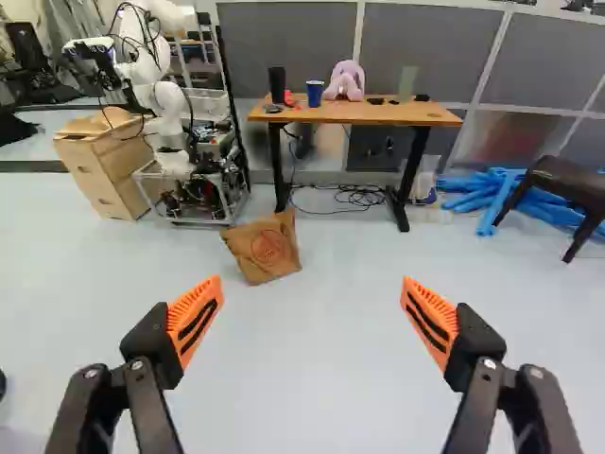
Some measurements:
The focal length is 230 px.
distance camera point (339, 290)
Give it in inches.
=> 45.6
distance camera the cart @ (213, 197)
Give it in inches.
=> 55.5
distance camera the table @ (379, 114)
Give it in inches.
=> 43.6
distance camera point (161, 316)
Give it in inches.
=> 5.1
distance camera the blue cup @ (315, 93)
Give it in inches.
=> 45.6
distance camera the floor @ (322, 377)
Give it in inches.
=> 33.9
